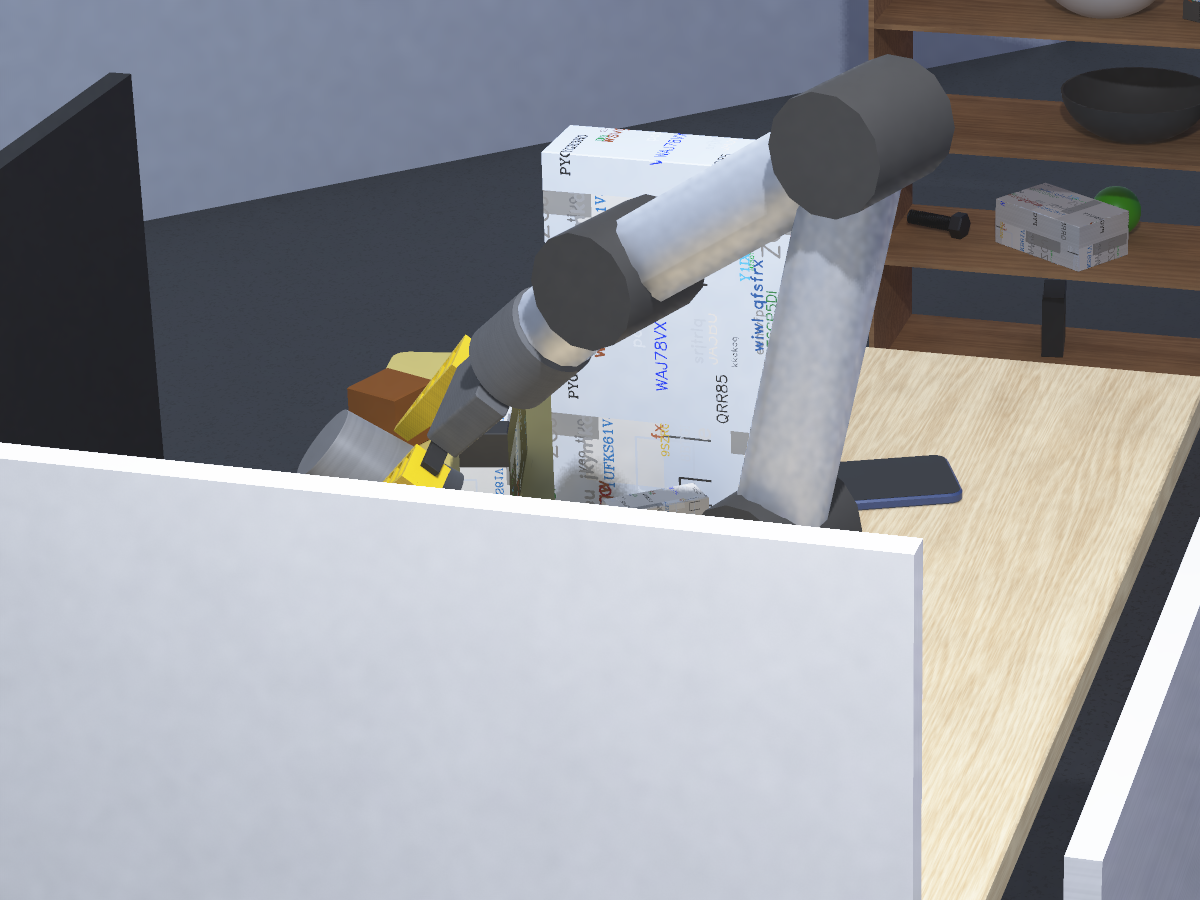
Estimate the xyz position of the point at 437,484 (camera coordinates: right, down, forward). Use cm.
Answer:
(-10.6, 2.3, 240.4)

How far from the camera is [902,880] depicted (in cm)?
195.0

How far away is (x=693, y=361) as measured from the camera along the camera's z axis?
2.558 meters

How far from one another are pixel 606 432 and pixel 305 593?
0.636 m

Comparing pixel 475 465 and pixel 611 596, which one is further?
pixel 475 465

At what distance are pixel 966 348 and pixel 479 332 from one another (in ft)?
8.673

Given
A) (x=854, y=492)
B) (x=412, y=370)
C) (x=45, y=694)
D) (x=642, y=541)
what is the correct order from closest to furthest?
(x=642, y=541) < (x=45, y=694) < (x=854, y=492) < (x=412, y=370)

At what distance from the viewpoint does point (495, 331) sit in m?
2.360

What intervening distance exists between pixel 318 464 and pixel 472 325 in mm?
2650

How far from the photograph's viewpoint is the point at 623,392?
258.5 centimetres

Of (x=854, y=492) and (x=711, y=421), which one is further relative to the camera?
(x=854, y=492)

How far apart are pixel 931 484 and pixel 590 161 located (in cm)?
40.6

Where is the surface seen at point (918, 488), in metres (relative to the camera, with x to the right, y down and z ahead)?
(0.237, 0.029, 2.742)

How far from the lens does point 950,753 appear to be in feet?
7.809

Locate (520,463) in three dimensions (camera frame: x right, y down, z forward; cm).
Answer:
(-6.0, 1.0, 277.6)

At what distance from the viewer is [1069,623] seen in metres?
2.547

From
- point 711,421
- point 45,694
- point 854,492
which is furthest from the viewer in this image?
point 854,492

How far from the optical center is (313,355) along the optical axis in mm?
5028

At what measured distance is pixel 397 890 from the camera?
6.735ft

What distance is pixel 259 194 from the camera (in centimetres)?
562.0

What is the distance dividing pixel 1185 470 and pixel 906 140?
252.4cm

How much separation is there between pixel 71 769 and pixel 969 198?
3.584 metres
